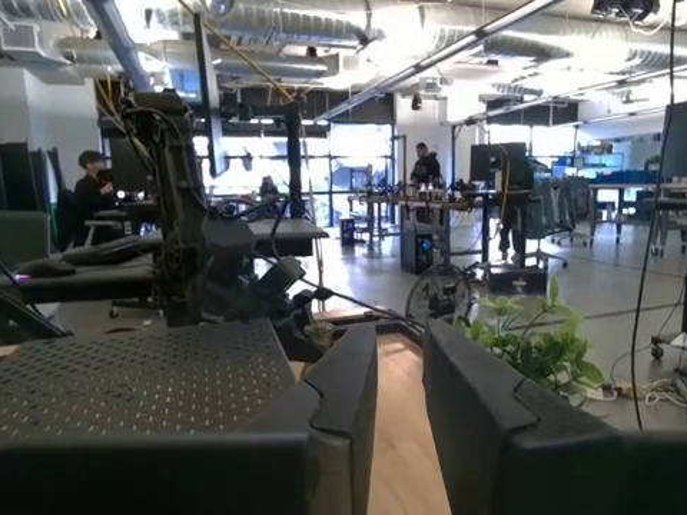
[INFO] point (631, 269) camera distance: 5.01 m
[INFO] point (242, 229) distance from viewpoint: 0.58 m
[INFO] est. distance point (491, 128) to point (440, 47): 1.37 m
[INFO] depth of point (490, 152): 4.94 m
[INFO] depth at point (440, 47): 4.96 m
[INFO] point (382, 112) distance from lens: 6.01 m
